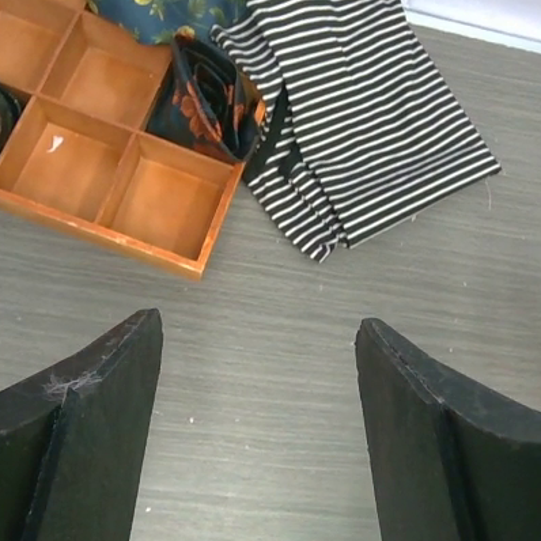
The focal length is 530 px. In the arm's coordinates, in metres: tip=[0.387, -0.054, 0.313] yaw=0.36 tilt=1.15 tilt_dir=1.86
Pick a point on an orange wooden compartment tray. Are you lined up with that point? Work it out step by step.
Orange wooden compartment tray: at (79, 170)
Where the gripper would land if lowered straight down: (203, 376)
Error right in the picture ≈ -0.112 m
Error up in the picture ≈ 0.169 m
Picture right, in the arm's axes = (cos(yaw), sin(yaw)) = (cos(0.36), sin(0.36)) = (0.936, 0.352)
Picture up, in the arm's axes = (-sin(yaw), cos(yaw)) = (-0.352, 0.936)
Move = error right · picture right + error up · picture up = -0.112 · (0.936, 0.352) + 0.169 · (-0.352, 0.936) = (-0.164, 0.119) m
Goal = tip + move = (0.387, -0.054) + (-0.164, 0.119) = (0.223, 0.065) m
Length of the move = √((-0.164)² + 0.119²) = 0.203 m
Lined up (within 0.02 m)? 0.203 ≥ 0.02, so no
